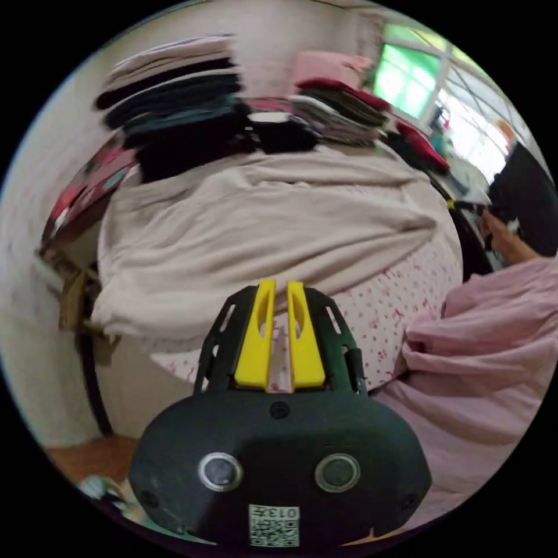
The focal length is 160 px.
distance the spot at pixel (231, 262) to the spot at pixel (370, 276) (centimetres): 25.8
viewer distance to the spot at pixel (231, 212) (centimetres): 32.4
depth at the spot at pixel (376, 244) (centimetres): 30.9
sensor-to-spot at pixel (193, 247) distance (centimetres): 28.4
the spot at pixel (231, 262) depth value (centimetres): 27.8
